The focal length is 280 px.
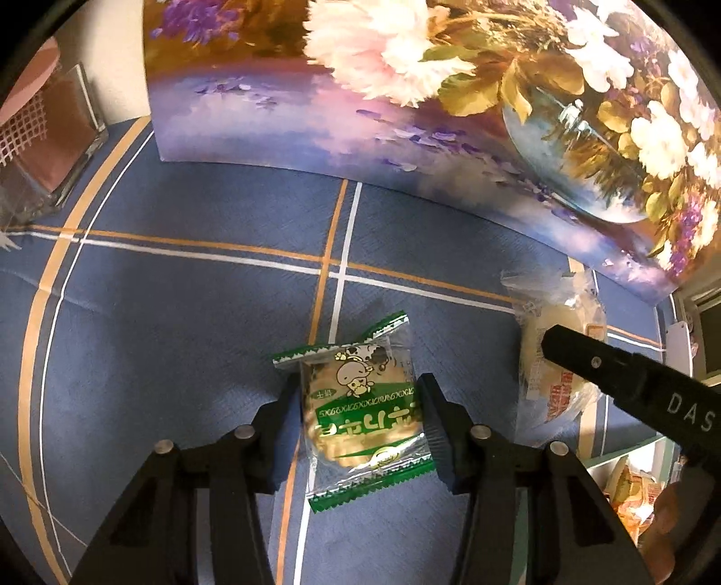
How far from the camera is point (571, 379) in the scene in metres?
0.113

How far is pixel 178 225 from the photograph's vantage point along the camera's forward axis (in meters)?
0.142

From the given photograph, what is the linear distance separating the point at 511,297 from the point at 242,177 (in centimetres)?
19.9

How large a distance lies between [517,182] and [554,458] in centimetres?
16.6

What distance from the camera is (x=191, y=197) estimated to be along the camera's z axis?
14.9 cm

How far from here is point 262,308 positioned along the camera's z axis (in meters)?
0.136

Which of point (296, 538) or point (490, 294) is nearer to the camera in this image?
point (296, 538)

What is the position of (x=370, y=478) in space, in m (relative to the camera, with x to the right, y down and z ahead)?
(0.005, 0.070, 0.099)

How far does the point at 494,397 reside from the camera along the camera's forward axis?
0.143 meters

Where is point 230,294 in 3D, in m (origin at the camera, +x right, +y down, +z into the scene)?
(-0.068, -0.008, 0.136)

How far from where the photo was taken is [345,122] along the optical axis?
0.441ft

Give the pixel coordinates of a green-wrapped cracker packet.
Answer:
(360, 416)

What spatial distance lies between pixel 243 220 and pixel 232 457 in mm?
132

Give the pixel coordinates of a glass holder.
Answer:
(49, 144)

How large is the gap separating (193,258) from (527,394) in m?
0.213

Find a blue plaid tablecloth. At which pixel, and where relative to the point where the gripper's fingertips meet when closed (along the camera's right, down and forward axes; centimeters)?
(180, 341), offset (-9.4, -1.7, -0.8)

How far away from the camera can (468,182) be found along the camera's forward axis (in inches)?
6.29

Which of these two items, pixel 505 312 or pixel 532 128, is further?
pixel 505 312

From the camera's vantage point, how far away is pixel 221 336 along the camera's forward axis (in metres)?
0.128
